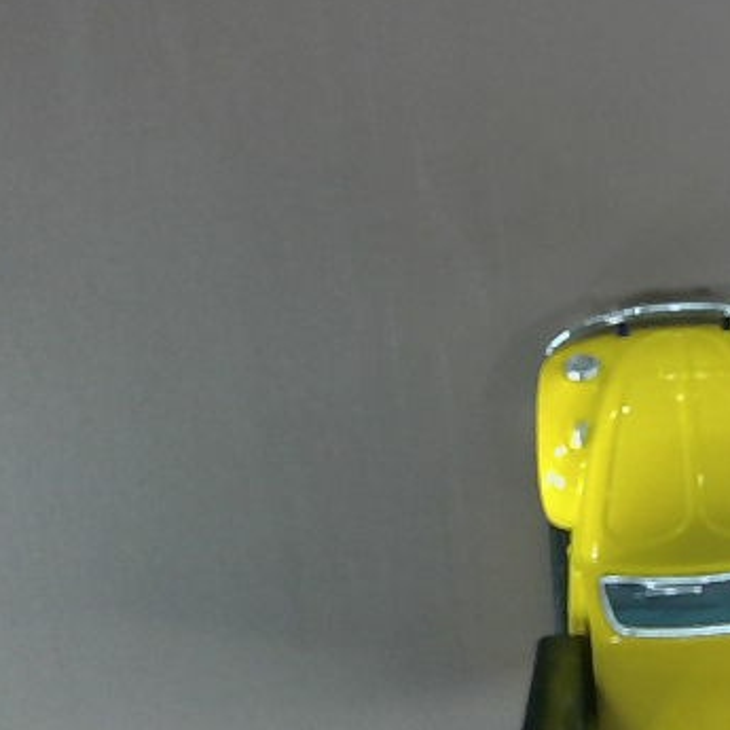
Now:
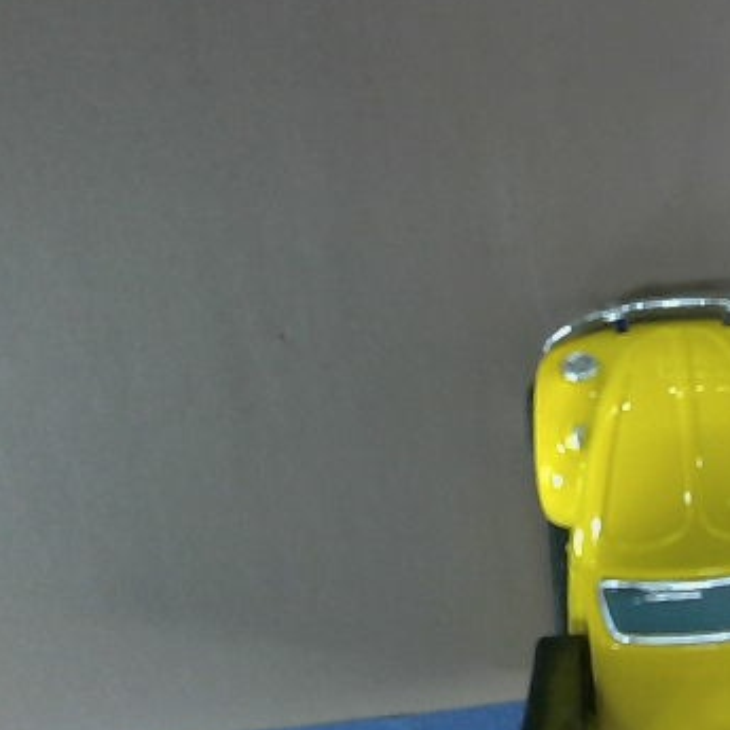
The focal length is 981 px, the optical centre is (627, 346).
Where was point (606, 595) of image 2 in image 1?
moved
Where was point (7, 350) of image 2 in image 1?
out of view
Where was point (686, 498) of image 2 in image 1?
moved
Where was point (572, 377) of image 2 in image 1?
moved
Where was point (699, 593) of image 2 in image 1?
moved
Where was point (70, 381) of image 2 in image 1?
out of view
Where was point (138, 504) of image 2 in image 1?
out of view
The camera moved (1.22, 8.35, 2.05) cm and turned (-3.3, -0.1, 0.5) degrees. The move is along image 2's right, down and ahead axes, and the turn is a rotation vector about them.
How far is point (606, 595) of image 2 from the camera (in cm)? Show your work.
Same point in image 1: it moved, so can't triangulate
Estimated depth ≈ 14.1 cm
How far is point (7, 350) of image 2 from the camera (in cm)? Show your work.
Same point in image 1: out of view, so can't triangulate
Estimated depth ≈ 15.9 cm
